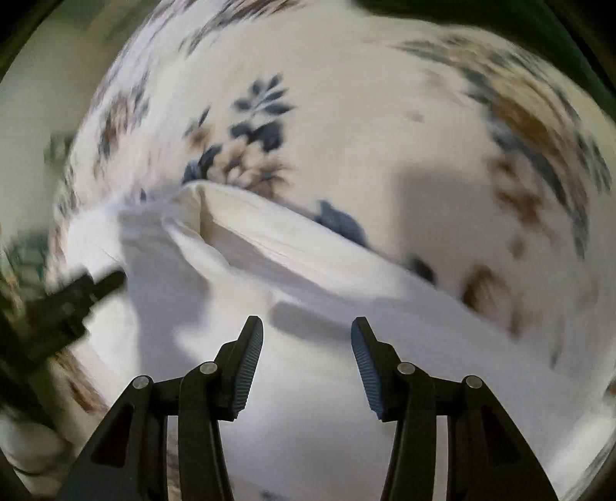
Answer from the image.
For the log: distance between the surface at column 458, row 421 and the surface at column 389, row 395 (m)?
0.028
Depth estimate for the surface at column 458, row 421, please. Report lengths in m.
0.053
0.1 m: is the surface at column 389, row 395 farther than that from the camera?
No
